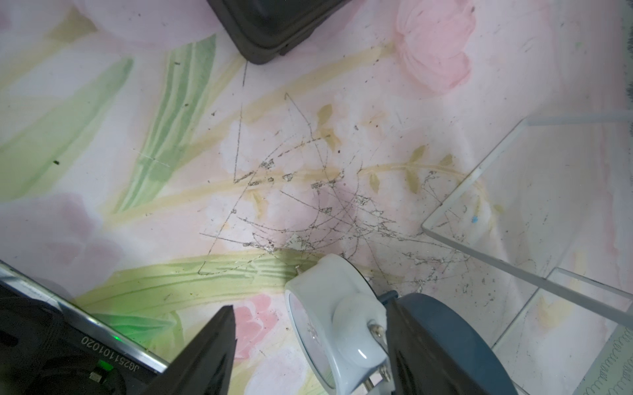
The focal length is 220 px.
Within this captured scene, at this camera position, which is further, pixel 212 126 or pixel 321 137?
pixel 321 137

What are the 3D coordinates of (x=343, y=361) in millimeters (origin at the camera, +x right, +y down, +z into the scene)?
(17, 89, 125)

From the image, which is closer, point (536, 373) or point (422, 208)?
point (422, 208)

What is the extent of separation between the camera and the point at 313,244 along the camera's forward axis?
209 mm

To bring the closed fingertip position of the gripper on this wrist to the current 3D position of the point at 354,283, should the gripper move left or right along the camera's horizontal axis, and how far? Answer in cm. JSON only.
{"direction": "right", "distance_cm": 2.9}

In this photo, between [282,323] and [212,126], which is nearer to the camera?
[212,126]

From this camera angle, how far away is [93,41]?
0.436ft

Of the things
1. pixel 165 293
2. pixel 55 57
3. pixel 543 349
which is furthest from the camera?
pixel 543 349

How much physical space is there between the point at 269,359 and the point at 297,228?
12.4cm

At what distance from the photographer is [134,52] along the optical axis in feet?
0.460

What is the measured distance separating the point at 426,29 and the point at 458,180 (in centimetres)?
15.8

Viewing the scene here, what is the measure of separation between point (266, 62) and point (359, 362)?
0.190m

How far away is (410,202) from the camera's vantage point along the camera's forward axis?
9.59 inches

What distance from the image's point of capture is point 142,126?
14.8 centimetres

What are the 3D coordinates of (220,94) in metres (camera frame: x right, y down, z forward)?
(-0.066, -0.067, 0.161)

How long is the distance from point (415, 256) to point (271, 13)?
25.8 cm

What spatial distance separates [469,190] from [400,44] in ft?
0.603

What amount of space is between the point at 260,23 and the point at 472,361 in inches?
9.59

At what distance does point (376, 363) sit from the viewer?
0.126 meters

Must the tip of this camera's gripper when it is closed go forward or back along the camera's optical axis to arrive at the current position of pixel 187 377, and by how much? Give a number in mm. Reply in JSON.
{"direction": "back", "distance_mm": 34}

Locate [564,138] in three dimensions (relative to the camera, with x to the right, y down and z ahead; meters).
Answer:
(0.382, -0.076, 0.334)

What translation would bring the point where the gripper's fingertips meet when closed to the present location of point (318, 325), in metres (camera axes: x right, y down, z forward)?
(0.004, 0.023, 0.036)

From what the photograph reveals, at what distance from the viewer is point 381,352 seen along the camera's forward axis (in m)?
0.124

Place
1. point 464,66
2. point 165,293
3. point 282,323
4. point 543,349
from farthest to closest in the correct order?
1. point 543,349
2. point 464,66
3. point 282,323
4. point 165,293

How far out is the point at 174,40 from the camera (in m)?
0.146

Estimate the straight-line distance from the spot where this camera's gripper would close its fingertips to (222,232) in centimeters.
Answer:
11.1

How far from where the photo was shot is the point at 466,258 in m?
0.297
